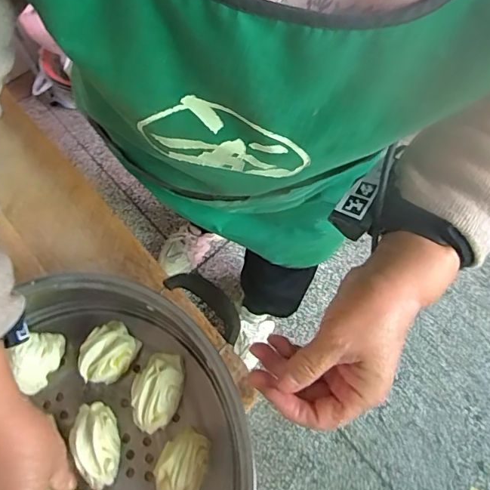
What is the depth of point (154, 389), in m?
0.402
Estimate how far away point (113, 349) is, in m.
0.426
